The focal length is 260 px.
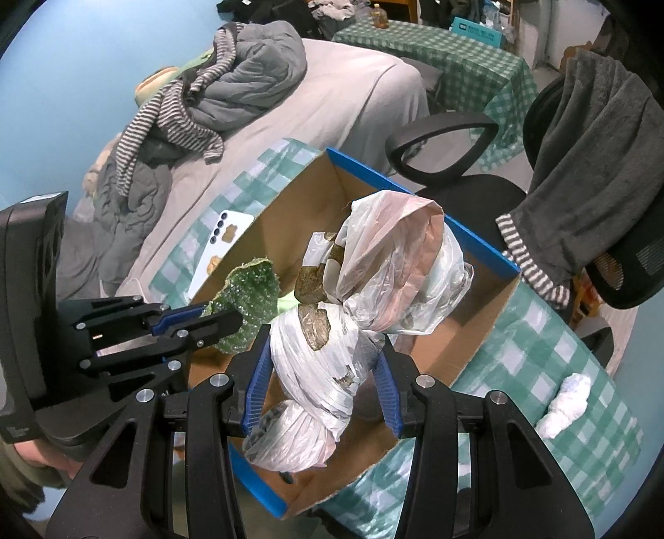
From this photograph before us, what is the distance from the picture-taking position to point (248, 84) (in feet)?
2.424

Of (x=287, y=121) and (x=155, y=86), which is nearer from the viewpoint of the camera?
(x=287, y=121)

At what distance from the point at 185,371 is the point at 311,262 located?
0.272 feet

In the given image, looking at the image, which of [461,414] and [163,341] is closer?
[461,414]

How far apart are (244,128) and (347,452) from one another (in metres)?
1.046

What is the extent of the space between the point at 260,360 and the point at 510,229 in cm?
59.5

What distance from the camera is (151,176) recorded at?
2.726 feet

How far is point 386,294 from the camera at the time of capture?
9.5 cm

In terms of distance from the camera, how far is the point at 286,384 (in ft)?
0.319

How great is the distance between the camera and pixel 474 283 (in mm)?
232

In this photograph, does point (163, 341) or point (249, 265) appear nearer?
point (163, 341)

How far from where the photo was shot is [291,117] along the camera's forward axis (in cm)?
80.2

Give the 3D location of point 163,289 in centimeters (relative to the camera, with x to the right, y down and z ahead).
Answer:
(-28.3, 3.6, 39.8)

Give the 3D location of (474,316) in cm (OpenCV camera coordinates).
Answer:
(15.6, 4.9, 22.5)

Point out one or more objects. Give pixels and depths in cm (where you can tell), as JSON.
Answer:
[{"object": "white wad", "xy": [569, 398]}, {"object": "knotted white plastic bag", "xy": [328, 361], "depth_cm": 9.2}]

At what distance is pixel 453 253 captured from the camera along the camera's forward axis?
98mm

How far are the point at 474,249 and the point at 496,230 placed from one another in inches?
15.95

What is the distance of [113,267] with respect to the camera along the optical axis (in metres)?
0.821
